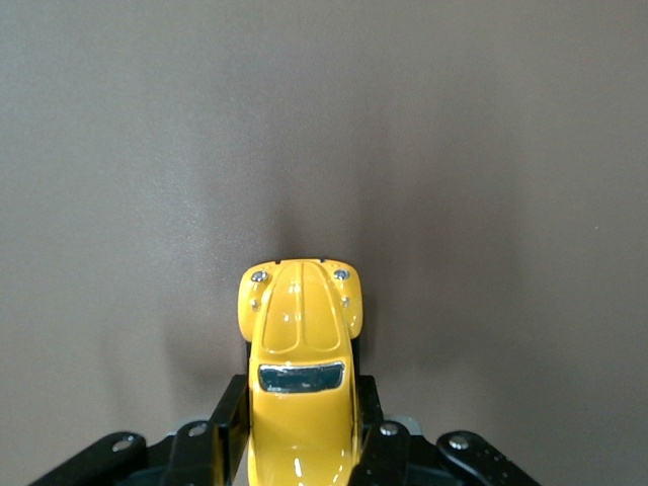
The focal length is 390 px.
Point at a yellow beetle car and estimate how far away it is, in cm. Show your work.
Location: (300, 306)
Opposite edges: (249, 372), (353, 372)
Size in the image = 353 - 249 = 104 px
True size ~ 3.6 cm
Distance from the camera = focal length * true size / size in the image = 390 * 3.6 / 104 = 13.5 cm
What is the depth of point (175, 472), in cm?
9.0
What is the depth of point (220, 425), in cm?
12.2
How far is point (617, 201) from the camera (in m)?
0.17
